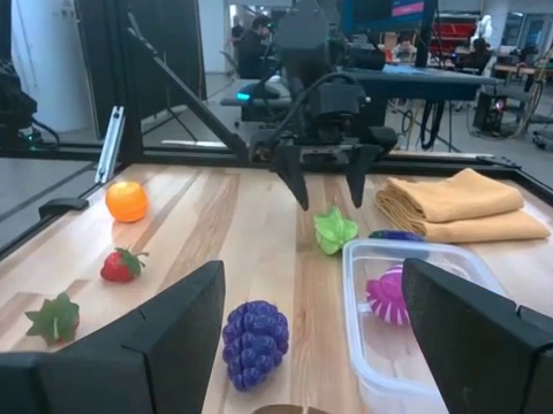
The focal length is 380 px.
Relative to where the hand is now, is the small pink ball left or right?
A: left B: right
Answer: B
If we only count the gripper's forward direction, how far is the cloth at column 460, row 208 from the fingertips?
A: 0.365m B: 0.693m
Answer: A
How far is the orange from the end of the gripper fingers?
A: 0.227m B: 0.430m
Answer: B
Give the lateral move that would center the gripper on the strawberry at column 122, row 263.
A: right 0.164m B: left 0.164m
Answer: B
lateral delta fingertips to the cloth at column 460, row 208
A: left 0.227m B: right 0.227m
Answer: B
